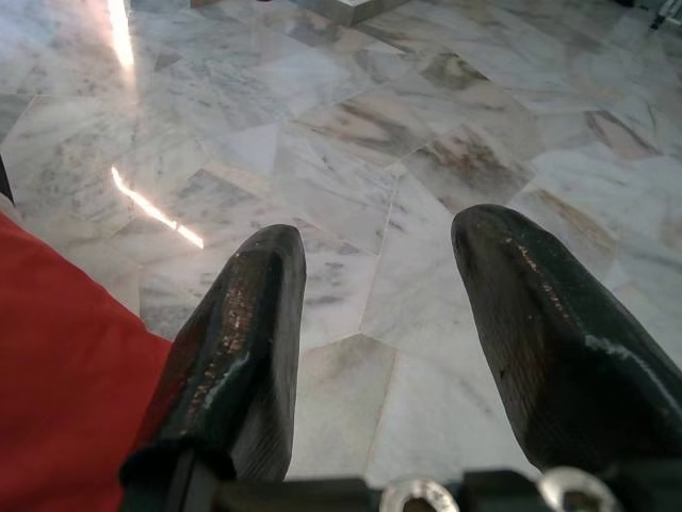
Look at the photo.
Input: Calculate the distance from pixel column 457, row 450 to pixel column 225, row 85. Measure in cm. Number only.
Output: 121.3
Input: What's the straight distance from pixel column 61, row 280 over to pixel column 247, row 148? Measure in cm. Number only.
Output: 73.5
Input: Does pixel column 62, row 225 or pixel column 225, row 85 sit farther from the camera?
Output: pixel column 225, row 85
Input: How far is it from pixel column 62, row 225 over to pixel column 234, row 313? Measure in cm. Number only.
Output: 101.7
Input: Depth to pixel column 247, row 148, please. Measure in cm. Number only.
Output: 117.5
Input: Which object lies further away from the lens, pixel column 234, row 313 or pixel column 420, row 150?
Output: pixel column 420, row 150
Input: How far does the camera sit from pixel column 61, row 280? Measure in cm. Number only.
Output: 51.8
Input: Where along the depth axis is pixel column 457, row 450, counting from the camera? Measure in cm. Number only.
Output: 75.3
